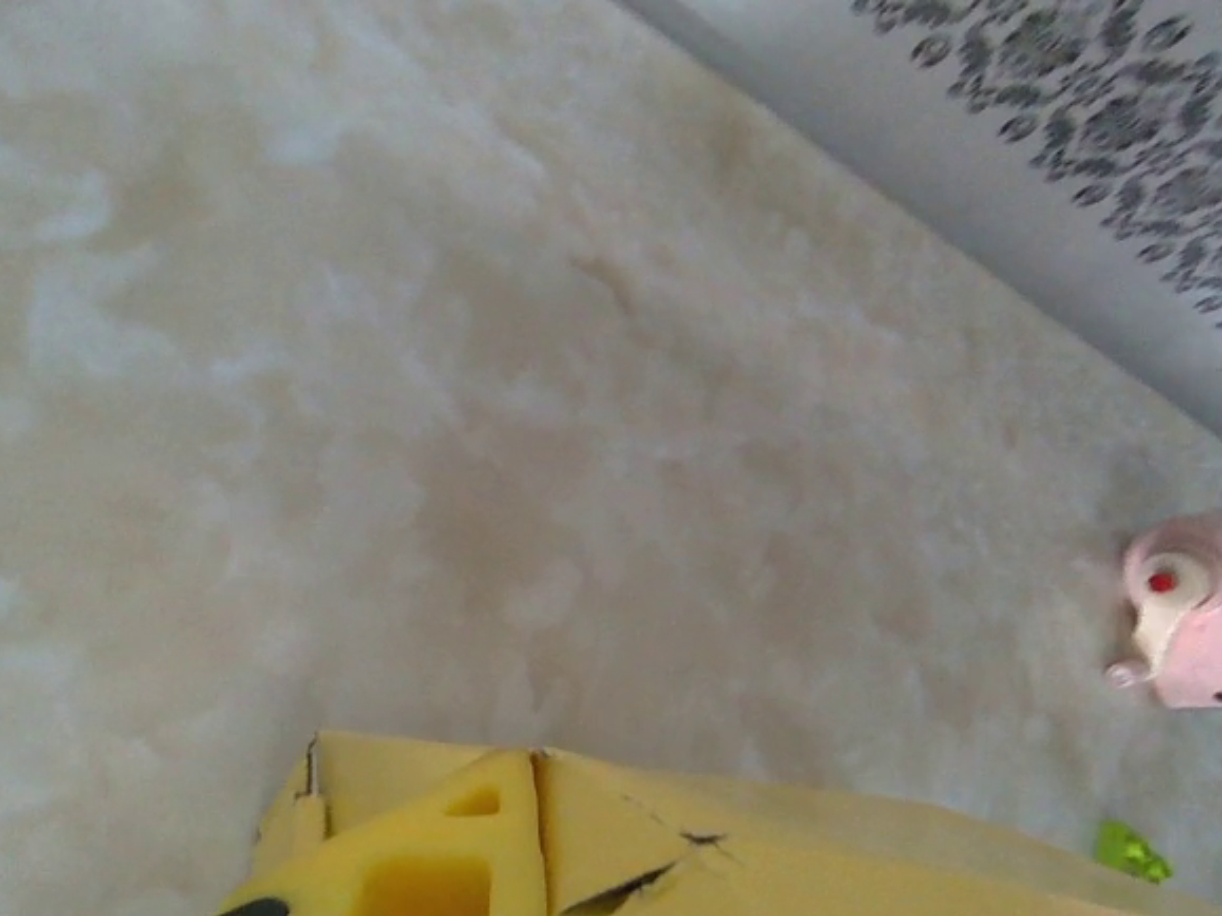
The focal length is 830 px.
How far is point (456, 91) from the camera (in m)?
0.25
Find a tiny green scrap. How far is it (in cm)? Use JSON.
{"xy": [1121, 849], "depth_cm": 33.7}
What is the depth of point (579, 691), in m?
0.23
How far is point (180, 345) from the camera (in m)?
0.19
